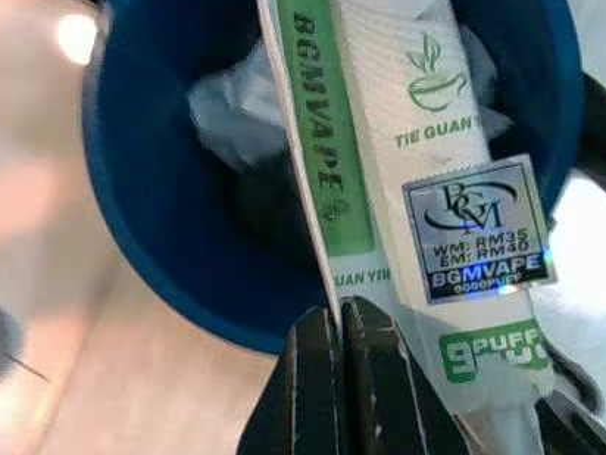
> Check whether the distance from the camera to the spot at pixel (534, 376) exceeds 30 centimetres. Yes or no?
No.
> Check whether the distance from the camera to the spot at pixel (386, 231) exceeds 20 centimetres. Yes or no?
No.
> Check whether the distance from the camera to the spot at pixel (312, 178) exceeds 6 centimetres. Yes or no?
Yes.
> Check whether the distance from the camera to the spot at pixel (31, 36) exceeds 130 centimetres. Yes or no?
No.
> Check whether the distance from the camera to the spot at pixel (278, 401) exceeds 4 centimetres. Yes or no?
Yes.
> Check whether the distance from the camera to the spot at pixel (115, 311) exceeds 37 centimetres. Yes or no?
Yes.
